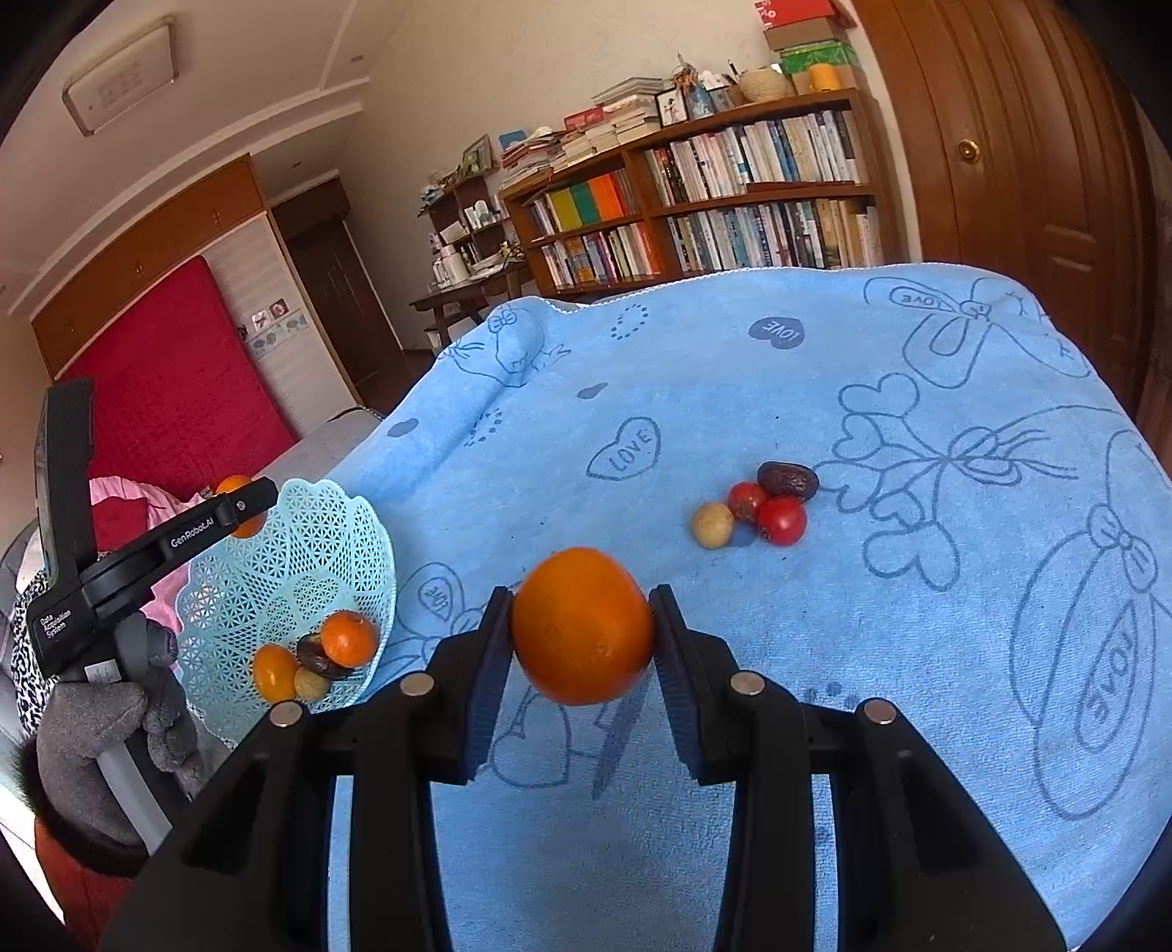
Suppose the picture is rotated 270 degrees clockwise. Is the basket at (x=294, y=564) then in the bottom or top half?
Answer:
bottom
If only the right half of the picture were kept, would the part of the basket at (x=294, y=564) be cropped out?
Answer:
yes
